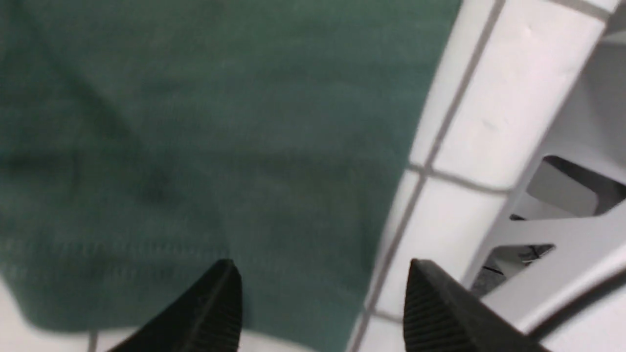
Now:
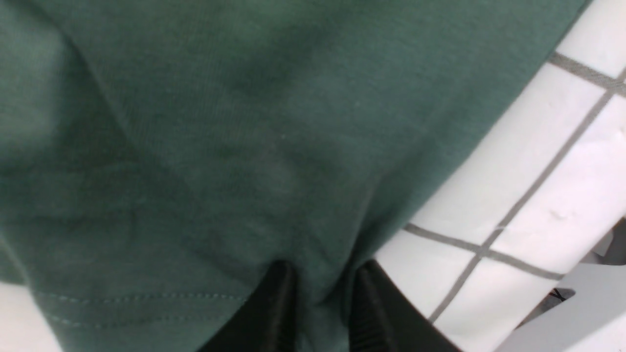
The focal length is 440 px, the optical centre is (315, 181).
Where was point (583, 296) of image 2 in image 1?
[568, 247]
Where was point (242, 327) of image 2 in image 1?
on the gripper
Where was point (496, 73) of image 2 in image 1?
out of view
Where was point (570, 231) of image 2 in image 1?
[506, 139]
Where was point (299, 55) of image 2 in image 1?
out of view
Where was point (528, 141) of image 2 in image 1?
[445, 48]
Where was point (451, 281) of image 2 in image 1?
[403, 207]
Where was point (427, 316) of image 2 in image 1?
[387, 248]
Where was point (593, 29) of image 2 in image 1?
out of view
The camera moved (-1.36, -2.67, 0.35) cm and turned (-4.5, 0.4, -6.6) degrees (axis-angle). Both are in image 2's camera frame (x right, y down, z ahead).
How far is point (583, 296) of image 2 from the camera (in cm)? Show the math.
In image 1: (568, 247)
Lens distortion: small
With the camera's turn undone = (568, 247) rotated by (4.5, -0.4, 6.6) degrees = (554, 240)
Disparity in y = 240 − 296 = -56 px
Pixels from centre = 240 − 181 = 59 px
Depth = (focal length × move down − pixels from centre × move ahead) / disparity = (440 × (-2.67) − 59 × 0.35) / (-56) = (-1174.8 − 20.65) / (-56) = -1195.45 / (-56) = 21.3 cm
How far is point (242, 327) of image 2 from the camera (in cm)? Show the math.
In image 1: it moves with the camera, so can't triangulate
Estimated depth ≈ 8.2 cm
